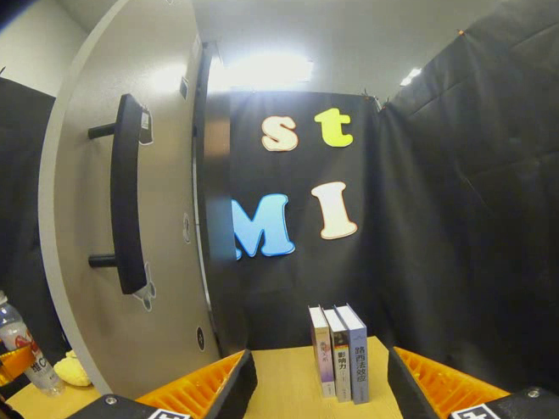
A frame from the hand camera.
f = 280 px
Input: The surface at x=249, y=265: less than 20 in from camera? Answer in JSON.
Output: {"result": false}
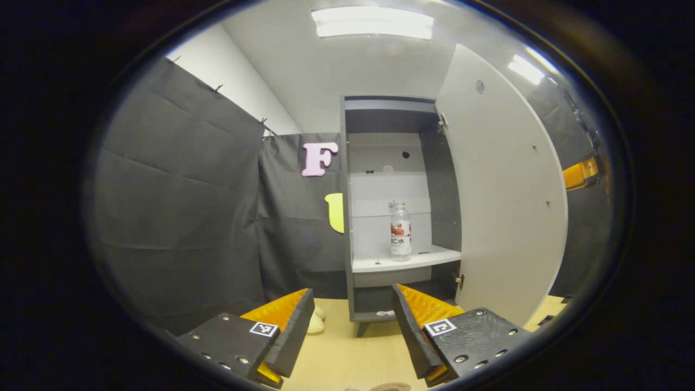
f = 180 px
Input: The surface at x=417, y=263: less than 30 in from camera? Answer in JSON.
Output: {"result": true}
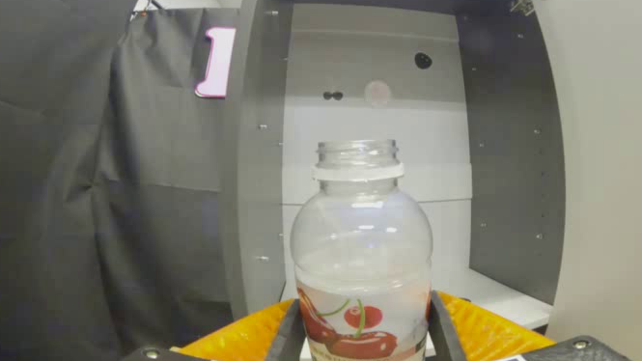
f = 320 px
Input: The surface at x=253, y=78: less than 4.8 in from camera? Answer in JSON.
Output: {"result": false}
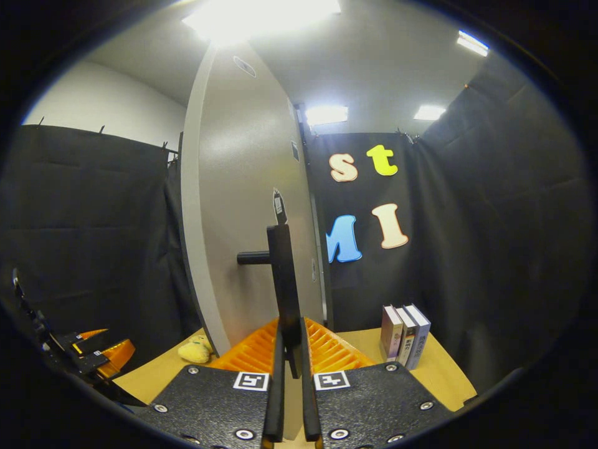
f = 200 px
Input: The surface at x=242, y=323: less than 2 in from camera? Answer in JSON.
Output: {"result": false}
